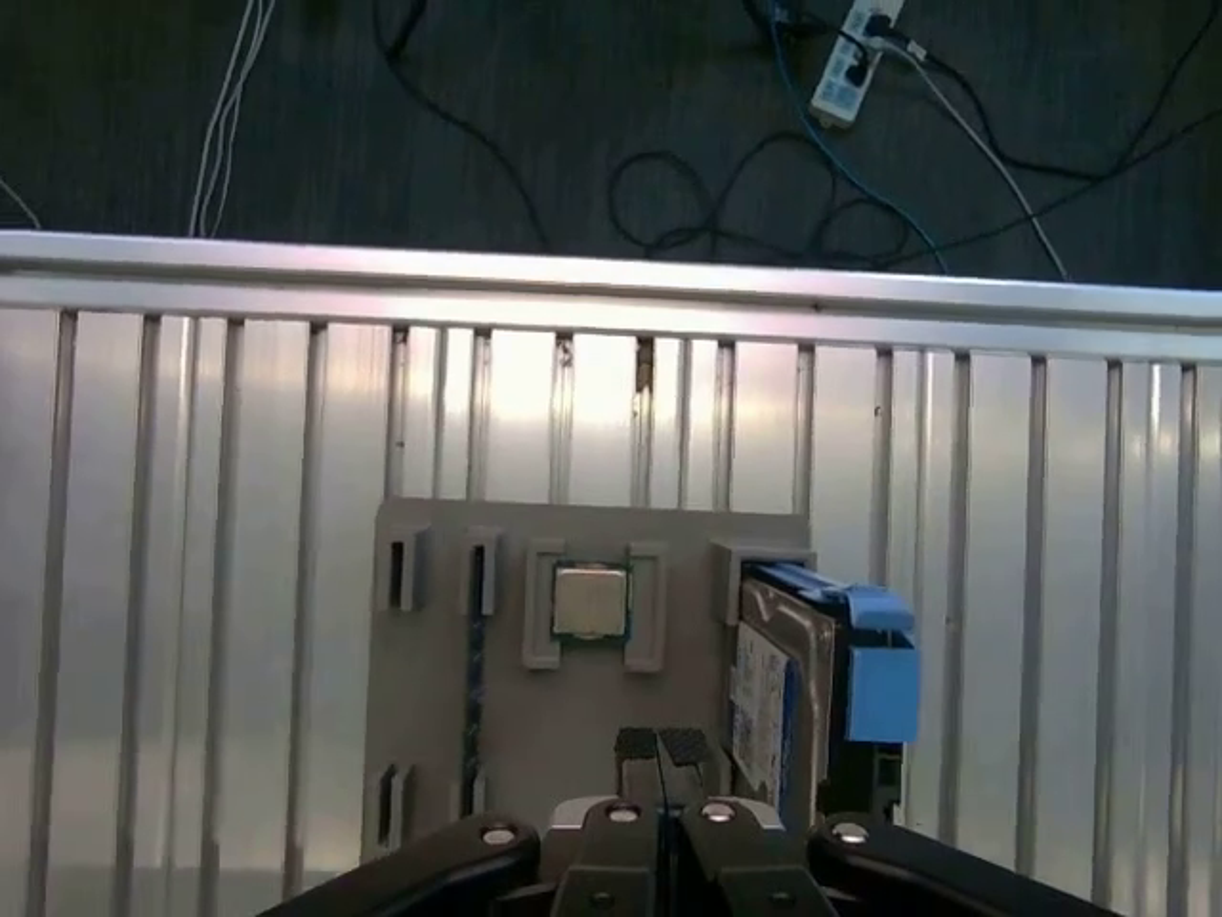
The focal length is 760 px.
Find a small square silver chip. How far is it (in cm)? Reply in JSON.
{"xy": [592, 593], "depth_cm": 34.7}
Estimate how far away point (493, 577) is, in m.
0.336
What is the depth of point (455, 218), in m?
1.206
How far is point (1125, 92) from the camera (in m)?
1.262
